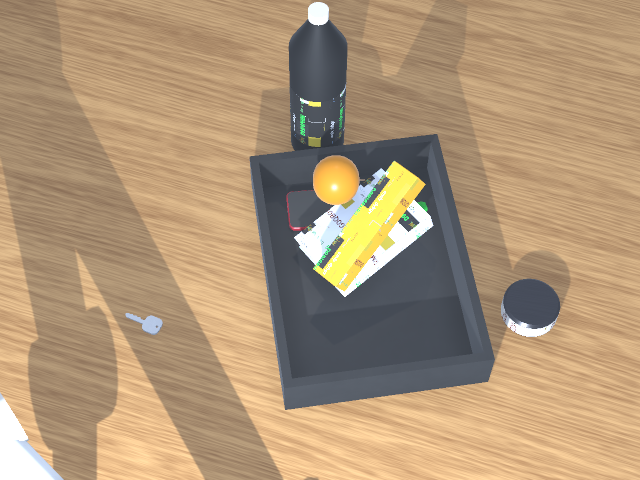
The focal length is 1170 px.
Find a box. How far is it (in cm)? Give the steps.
Location: (369, 226)
Edges: (328, 280), (409, 172)
Size in the image = √((409 - 328)² + (280 - 172)²) = 135 px
Real size ≈ 19.6 cm
Distance from the camera = focal length × real size / size in the image = 1170 × 19.6 / 135 = 169.9 cm
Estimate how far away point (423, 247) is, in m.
1.829
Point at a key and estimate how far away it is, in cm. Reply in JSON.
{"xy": [147, 323], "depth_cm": 175.5}
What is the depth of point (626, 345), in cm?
174.5
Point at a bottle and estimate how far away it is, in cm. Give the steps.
Location: (317, 82)
Edges: (289, 76), (345, 76)
Size in the image = 345 - 289 = 56 px
Real size ≈ 8.5 cm
Distance from the camera = focal length × real size / size in the image = 1170 × 8.5 / 56 = 177.6 cm
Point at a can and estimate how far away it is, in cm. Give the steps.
Location: (530, 307)
Edges: (501, 308), (559, 308)
Size in the image = 559 - 501 = 58 px
Real size ≈ 8.6 cm
Distance from the camera = focal length × real size / size in the image = 1170 × 8.6 / 58 = 173.5 cm
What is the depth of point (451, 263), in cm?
180.7
